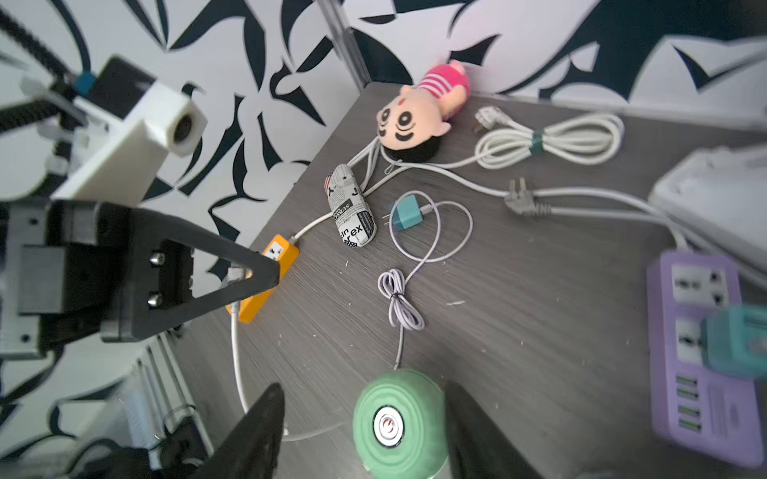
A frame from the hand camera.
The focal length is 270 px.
The newsprint roll @ (350, 206): how wide?
Answer: Somewhere near 61 mm.
Which is nearer to the camera, would you say: the green grinder @ (396, 418) or the teal adapter @ (404, 213)?
Answer: The green grinder, it seems.
Roughly how far is the green grinder @ (396, 418) from the newsprint roll @ (350, 206) in the actual scene?
Answer: That's roughly 299 mm.
